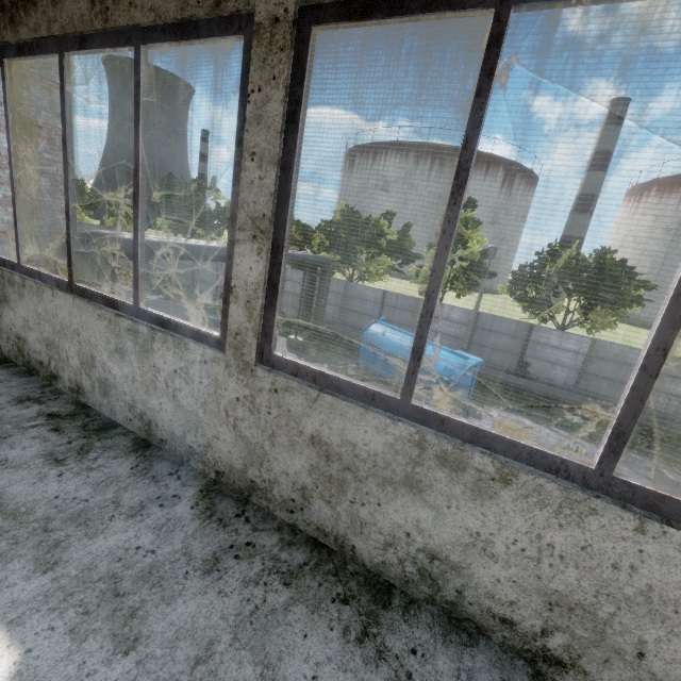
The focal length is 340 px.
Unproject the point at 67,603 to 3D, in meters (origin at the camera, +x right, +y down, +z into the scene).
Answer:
(-1.04, 1.00, 1.30)

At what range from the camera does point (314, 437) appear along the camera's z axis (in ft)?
5.46

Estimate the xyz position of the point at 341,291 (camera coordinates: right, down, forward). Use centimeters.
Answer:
(4, -343, 2358)

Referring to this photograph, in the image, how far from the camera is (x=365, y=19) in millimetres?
1258

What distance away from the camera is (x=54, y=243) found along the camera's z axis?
9.00 metres

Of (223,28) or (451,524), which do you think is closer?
(451,524)

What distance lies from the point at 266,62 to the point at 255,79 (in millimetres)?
78

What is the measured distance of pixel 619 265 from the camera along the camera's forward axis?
65.5ft

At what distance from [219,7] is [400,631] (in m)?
2.77

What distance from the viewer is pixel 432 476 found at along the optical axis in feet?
4.67

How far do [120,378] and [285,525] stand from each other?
4.86 feet

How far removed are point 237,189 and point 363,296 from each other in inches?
841

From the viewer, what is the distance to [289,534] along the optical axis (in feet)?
5.80

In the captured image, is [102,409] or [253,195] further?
[102,409]

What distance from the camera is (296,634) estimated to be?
4.37 ft

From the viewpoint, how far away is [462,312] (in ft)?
66.5

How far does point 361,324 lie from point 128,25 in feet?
71.2

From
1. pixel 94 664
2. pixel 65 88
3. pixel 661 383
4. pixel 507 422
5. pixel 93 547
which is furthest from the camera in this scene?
pixel 661 383

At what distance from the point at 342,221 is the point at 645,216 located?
276 ft

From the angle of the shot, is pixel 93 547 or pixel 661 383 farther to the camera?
pixel 661 383

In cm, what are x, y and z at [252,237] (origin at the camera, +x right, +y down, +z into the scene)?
(-42, -49, 162)

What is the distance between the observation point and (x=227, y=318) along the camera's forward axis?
5.96 ft

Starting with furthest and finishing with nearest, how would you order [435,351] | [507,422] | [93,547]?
1. [507,422]
2. [435,351]
3. [93,547]
